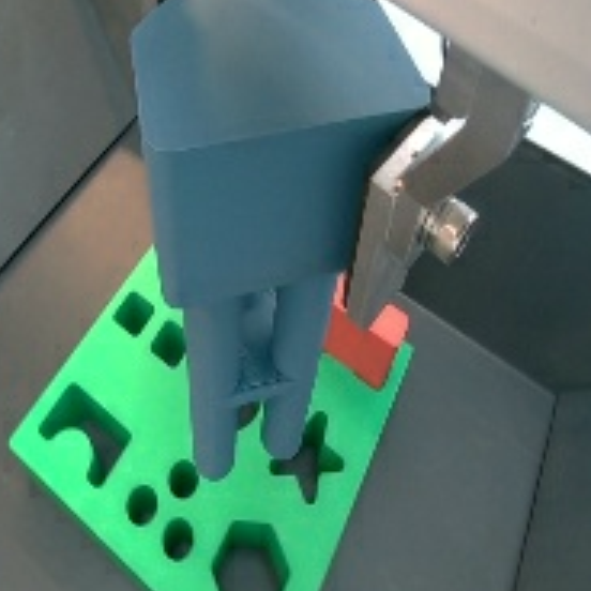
[request] How far is the spot at [396, 531] from me, looking through this camera?
[reply] approximately 41 centimeters
[request] Which has the larger depth value, the spot at [30, 531] or the spot at [351, 142]?
[reply] the spot at [30, 531]
[request] Quick one: depth of the spot at [428, 470]?
[reply] approximately 44 centimeters
